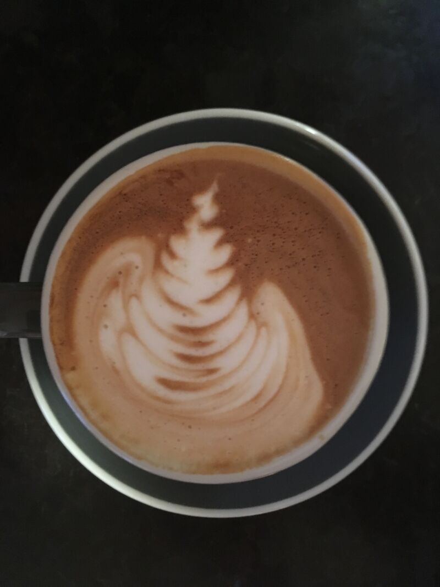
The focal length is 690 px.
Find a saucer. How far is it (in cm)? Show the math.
Pixel: (396, 346)
Endpoints: (235, 514), (267, 114)
Size in the image = sqrt((267 - 235)^2 + (514 - 114)^2) = 401 px
Physical size: about 14.2 cm
Depth = focal length * physical size / size in the image = 690 * 14.2 / 401 = 24.4 cm
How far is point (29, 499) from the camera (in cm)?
28.2
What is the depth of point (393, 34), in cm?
26.7
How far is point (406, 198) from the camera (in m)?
0.265
